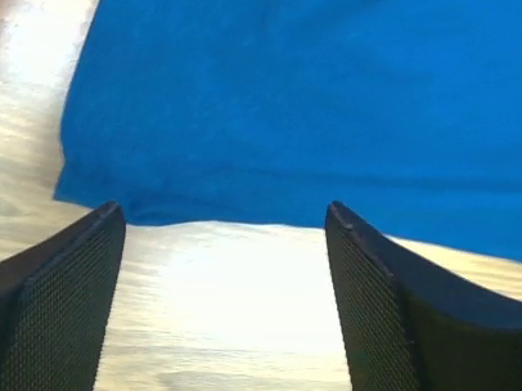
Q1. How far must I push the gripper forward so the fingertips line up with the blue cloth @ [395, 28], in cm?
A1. 15.2 centimetres

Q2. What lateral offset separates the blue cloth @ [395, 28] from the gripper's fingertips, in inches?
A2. right: 3.6 inches

